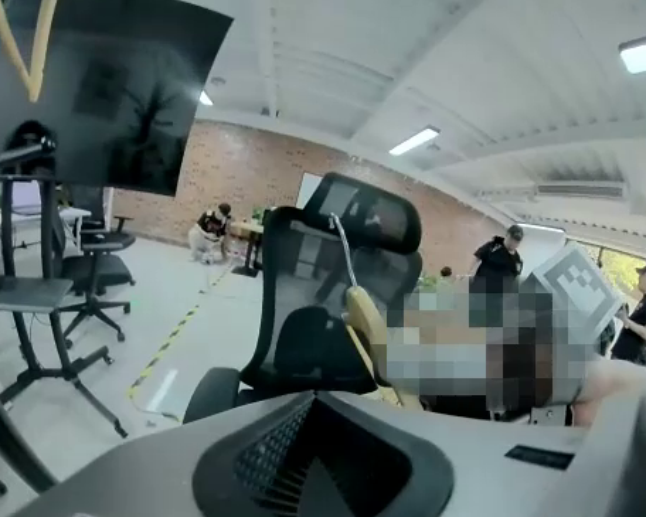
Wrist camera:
140 centimetres: is the point at (434, 121) farther than that from the camera? Yes or no?
Answer: Yes.
80 centimetres: is the point at (173, 334) farther than that from the camera? Yes or no?
Answer: Yes.
700 centimetres: is the point at (230, 234) farther than that from the camera? Yes or no?
Answer: No.
600 centimetres: is the point at (245, 247) farther than that from the camera? Yes or no?
Answer: No.
200 centimetres: is the point at (359, 105) farther than that from the camera? Yes or no?
Answer: Yes.
